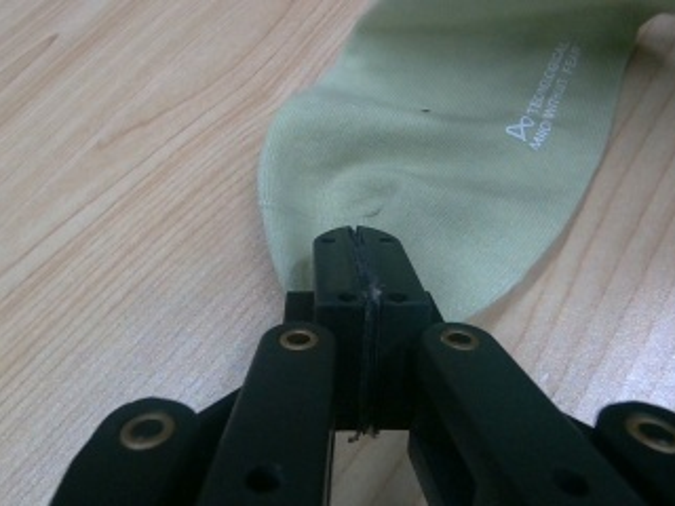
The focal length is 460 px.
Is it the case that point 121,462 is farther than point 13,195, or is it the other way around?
point 13,195

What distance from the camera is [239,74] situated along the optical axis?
0.15m

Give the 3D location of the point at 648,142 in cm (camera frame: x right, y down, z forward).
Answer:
(8.2, -2.9, 12.5)

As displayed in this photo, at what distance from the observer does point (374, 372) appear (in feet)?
0.25

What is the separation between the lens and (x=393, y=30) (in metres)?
0.13

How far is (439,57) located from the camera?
4.95 inches

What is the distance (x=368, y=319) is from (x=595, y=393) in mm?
59

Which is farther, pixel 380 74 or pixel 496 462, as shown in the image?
pixel 380 74

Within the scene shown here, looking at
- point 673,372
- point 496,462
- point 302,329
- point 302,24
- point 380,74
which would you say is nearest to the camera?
point 496,462

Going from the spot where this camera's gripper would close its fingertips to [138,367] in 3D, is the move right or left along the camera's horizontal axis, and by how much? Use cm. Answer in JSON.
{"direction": "left", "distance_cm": 5.2}

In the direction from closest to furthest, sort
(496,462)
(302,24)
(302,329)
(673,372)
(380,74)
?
(496,462) → (302,329) → (673,372) → (380,74) → (302,24)

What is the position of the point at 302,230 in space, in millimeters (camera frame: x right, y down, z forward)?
(-8, -5, 102)

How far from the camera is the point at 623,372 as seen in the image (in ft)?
0.33

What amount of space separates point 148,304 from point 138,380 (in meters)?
0.02

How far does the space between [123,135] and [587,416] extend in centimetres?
14.6

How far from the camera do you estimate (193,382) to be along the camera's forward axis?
0.11m

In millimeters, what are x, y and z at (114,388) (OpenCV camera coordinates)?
(-54, 33, 108)

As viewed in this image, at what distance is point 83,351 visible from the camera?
0.368 feet

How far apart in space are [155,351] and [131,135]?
7.1 centimetres

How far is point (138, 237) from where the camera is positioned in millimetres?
125

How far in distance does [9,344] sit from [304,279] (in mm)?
83

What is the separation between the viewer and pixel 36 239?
0.13 meters

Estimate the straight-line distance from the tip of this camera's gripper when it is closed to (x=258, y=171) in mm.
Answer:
37

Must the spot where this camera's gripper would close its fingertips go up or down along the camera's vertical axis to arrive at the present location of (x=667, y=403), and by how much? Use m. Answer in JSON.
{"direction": "down", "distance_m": 0.024}

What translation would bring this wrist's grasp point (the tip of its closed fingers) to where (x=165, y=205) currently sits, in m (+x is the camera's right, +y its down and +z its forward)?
(-0.052, -0.021, 0.015)

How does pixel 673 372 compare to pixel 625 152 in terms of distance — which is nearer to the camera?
pixel 673 372
